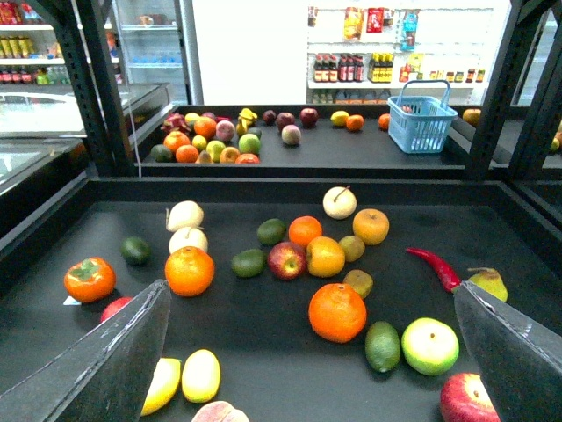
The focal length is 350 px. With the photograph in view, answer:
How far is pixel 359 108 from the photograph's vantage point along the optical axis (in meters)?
1.69

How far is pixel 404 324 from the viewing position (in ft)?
2.04

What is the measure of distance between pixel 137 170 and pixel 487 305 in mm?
1077

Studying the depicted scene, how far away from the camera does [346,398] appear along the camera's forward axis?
0.51 meters

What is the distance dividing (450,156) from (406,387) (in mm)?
1022

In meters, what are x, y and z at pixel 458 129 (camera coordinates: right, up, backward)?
(0.728, 0.351, -1.423)

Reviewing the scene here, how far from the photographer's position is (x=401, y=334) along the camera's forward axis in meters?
0.60

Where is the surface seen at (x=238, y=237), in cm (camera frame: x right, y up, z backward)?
(-10.3, -5.4, -84.6)

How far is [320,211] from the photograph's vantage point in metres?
0.95

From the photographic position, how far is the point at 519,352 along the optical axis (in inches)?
3.00

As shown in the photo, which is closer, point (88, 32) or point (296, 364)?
point (296, 364)

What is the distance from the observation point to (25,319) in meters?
0.64

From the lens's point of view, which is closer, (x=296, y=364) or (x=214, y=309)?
(x=296, y=364)

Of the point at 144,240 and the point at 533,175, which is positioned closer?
the point at 144,240

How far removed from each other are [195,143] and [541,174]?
44.73 inches

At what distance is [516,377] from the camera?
7.8 cm

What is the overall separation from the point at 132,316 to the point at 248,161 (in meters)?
1.06
